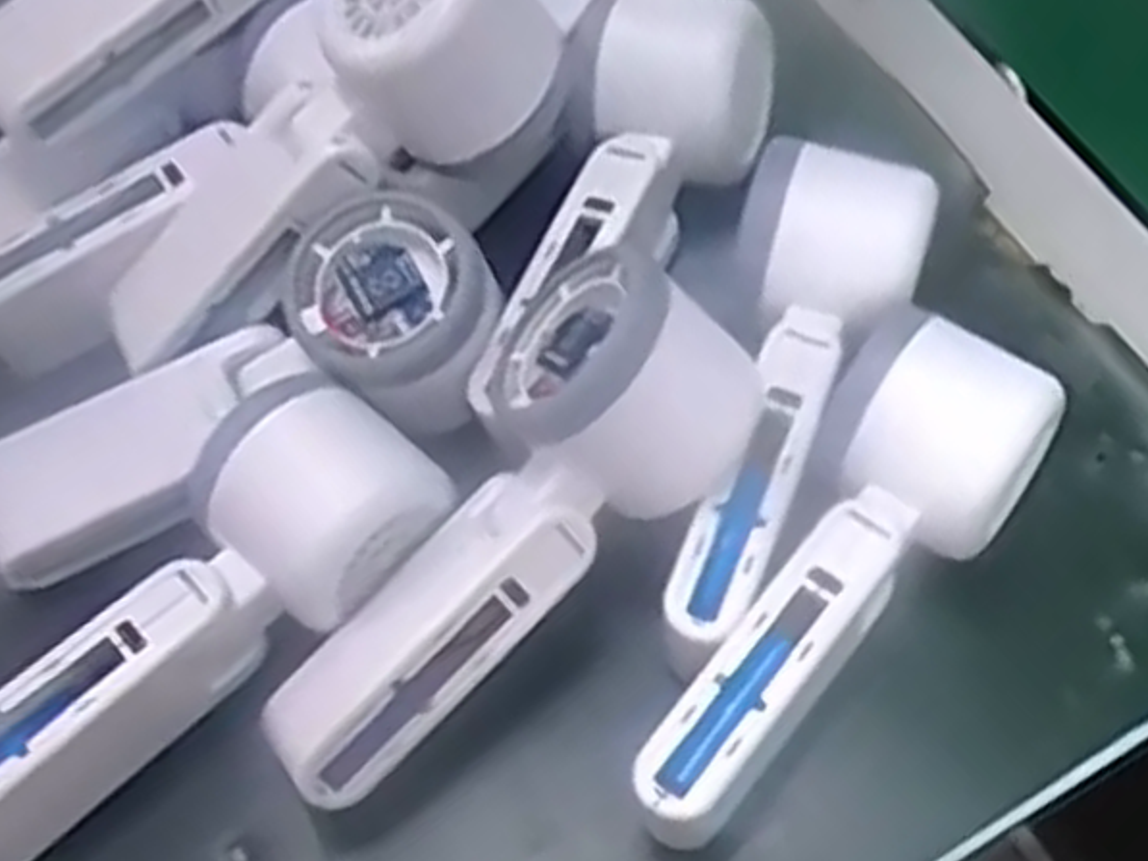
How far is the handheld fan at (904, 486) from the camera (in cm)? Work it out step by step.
Endpoints: (981, 337), (684, 851)
True span ≈ 16.4 cm
Span in pixels = √((981 − 684)² + (851 − 337)²) = 594 px
Focal length ≈ 1400 px
Depth = focal length × true span ÷ span in pixels = 1400 × 16.4 ÷ 594 = 38.7 cm
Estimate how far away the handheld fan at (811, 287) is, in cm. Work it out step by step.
Endpoints: (853, 151), (697, 669)
True span ≈ 15.4 cm
Span in pixels = √((853 − 697)² + (669 − 151)²) = 541 px
Depth = focal length × true span ÷ span in pixels = 1400 × 15.4 ÷ 541 = 39.9 cm
